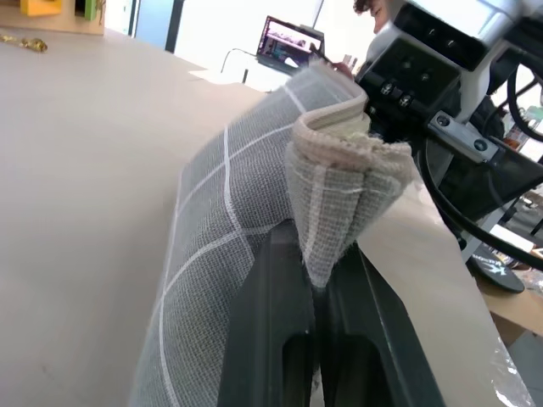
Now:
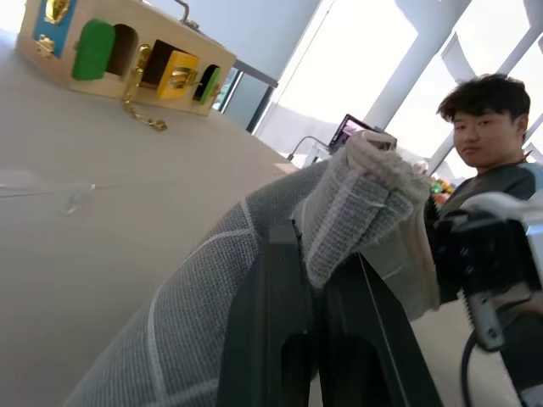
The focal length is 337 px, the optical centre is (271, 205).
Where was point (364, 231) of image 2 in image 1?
on the gripper
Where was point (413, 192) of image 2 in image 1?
on the gripper
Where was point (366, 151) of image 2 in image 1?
on the gripper
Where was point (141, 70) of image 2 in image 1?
out of view
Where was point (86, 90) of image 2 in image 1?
out of view
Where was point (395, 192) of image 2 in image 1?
on the gripper
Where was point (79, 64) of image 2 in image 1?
out of view
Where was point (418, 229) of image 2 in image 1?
on the gripper
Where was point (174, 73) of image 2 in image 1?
out of view
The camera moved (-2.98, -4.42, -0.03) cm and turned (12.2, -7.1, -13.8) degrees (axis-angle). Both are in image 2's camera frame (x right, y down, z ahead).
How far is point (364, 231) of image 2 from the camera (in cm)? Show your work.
In image 1: it moves with the camera, so can't triangulate
Estimated depth ≈ 6.5 cm
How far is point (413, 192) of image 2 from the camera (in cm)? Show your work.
In image 1: it moves with the camera, so can't triangulate
Estimated depth ≈ 6.3 cm
